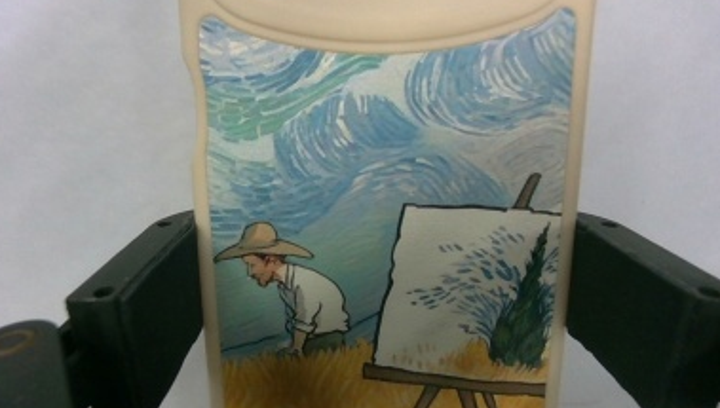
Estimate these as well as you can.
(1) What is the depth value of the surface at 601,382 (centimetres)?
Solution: 11.9 cm or so.
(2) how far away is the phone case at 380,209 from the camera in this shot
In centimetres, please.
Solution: 7.6 cm, roughly.
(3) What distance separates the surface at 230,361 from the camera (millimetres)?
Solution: Roughly 82 mm from the viewpoint.
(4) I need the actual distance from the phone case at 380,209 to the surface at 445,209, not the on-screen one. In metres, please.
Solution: Close to 0.012 m.
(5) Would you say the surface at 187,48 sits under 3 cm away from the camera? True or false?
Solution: False.
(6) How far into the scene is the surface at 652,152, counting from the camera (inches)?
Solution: It's roughly 4.6 in from the lens.
